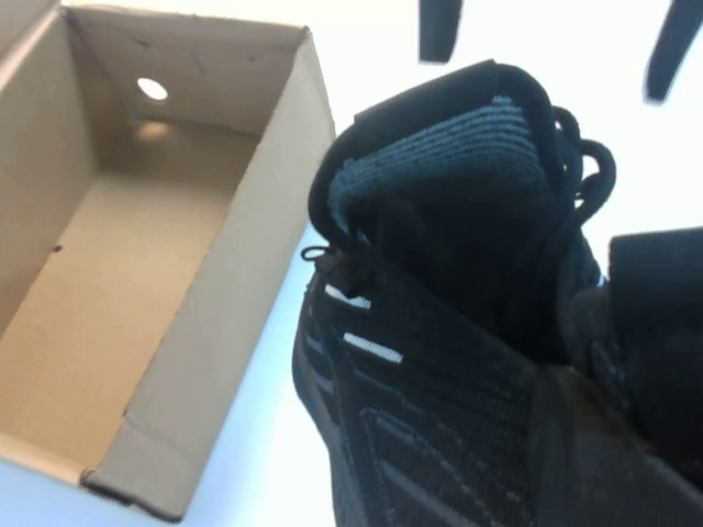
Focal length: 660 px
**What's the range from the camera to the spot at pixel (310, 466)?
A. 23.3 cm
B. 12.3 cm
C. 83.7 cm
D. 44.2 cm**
D

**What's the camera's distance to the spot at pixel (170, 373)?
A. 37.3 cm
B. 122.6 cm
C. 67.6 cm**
A

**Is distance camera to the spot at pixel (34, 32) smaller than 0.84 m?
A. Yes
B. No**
A

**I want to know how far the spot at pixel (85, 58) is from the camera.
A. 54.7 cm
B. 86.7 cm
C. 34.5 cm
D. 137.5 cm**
A

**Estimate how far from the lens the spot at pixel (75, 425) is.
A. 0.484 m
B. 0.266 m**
A

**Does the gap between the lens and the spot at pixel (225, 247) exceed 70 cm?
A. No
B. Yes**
A

